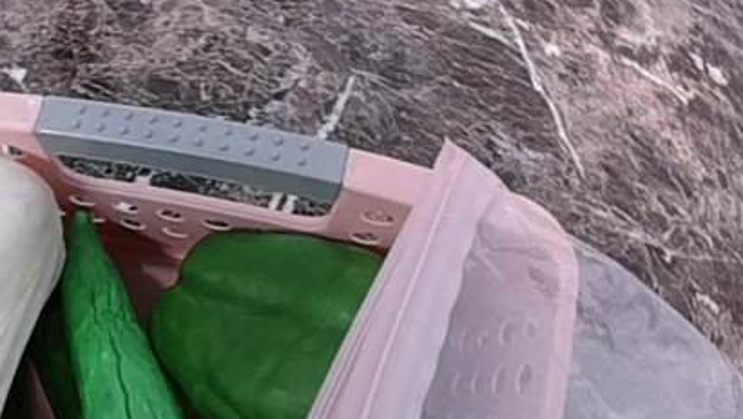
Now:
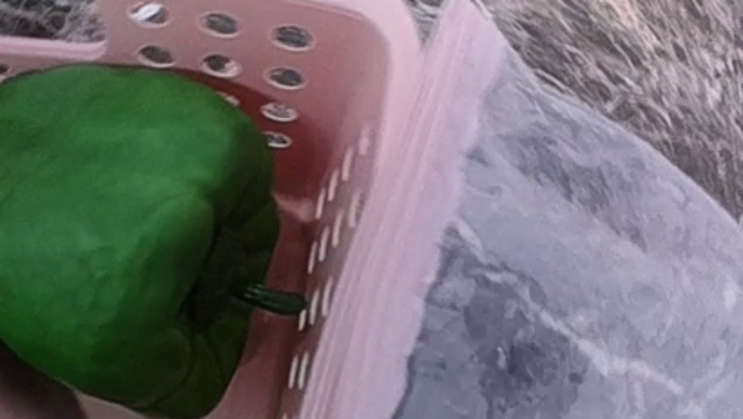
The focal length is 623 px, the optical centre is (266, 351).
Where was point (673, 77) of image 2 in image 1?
[716, 203]
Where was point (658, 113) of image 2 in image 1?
[703, 238]
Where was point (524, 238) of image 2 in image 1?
[598, 352]
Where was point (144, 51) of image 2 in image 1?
[359, 234]
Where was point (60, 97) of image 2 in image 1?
[296, 271]
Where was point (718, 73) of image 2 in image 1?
out of view
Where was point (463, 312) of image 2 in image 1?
hidden
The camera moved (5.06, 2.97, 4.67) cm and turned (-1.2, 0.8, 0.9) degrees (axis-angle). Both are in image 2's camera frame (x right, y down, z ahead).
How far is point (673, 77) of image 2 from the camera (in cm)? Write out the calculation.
Match in image 1: (716, 203)
Lens distortion: too large to triangulate
Depth by eye ≈ 19.5 cm
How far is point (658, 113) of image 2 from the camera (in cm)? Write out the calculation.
Match in image 1: (703, 238)
Lens distortion: too large to triangulate
Depth by eye ≈ 19.3 cm
